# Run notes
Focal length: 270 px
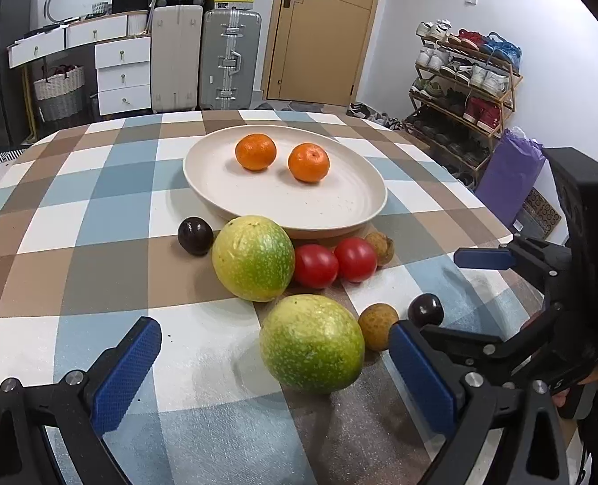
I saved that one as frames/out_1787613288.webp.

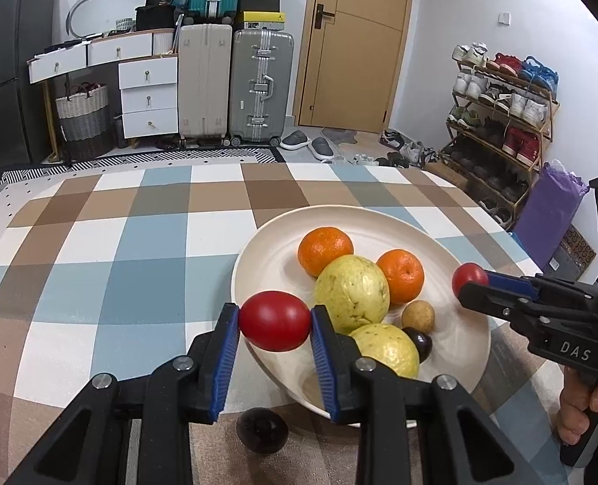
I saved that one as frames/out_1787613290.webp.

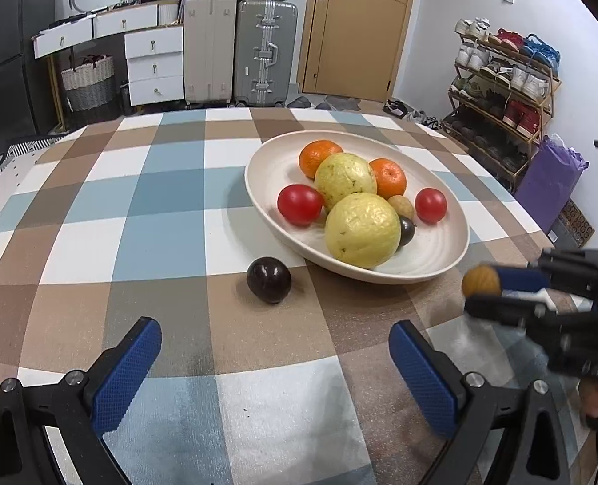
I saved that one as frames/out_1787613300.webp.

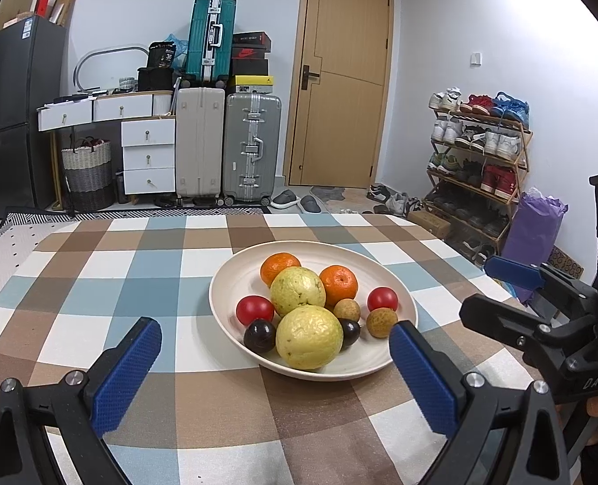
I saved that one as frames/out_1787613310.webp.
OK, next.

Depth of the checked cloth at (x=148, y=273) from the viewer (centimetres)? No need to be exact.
31
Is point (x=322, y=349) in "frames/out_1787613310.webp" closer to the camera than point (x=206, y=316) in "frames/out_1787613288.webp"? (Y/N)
N.
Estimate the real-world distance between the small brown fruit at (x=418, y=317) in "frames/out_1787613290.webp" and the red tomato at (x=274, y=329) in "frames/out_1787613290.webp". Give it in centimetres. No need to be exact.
13
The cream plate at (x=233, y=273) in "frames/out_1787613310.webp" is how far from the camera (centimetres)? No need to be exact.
32
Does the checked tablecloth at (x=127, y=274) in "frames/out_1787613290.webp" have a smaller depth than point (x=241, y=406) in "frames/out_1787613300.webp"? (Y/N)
N.
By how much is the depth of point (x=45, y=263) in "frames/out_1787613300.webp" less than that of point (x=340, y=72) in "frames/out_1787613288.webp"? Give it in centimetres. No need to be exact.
210
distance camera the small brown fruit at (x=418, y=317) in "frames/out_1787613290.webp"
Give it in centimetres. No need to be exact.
19
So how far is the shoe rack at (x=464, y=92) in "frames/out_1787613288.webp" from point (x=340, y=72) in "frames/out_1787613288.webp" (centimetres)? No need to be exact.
128
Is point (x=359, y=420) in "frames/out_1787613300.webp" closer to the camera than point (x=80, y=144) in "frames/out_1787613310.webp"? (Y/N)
Y.
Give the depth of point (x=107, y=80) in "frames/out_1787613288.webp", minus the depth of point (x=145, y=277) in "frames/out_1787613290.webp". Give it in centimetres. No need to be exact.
103
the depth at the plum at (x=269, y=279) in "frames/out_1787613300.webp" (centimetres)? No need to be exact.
17
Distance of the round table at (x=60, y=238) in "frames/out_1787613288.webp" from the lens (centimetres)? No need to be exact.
18
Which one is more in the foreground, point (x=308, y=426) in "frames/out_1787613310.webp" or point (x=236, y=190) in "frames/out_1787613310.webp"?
point (x=308, y=426) in "frames/out_1787613310.webp"
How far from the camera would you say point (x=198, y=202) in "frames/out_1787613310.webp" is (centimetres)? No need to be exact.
183
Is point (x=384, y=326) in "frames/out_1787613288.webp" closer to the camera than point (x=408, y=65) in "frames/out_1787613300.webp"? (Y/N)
Y.
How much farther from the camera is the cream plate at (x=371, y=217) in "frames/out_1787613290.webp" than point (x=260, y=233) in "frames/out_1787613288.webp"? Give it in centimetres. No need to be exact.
13
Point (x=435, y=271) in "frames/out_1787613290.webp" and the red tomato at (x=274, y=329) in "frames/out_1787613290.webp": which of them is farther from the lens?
point (x=435, y=271) in "frames/out_1787613290.webp"
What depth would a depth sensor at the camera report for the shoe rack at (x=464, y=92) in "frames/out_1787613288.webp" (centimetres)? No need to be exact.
141
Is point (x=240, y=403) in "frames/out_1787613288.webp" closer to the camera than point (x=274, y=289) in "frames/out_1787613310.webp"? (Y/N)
Y.
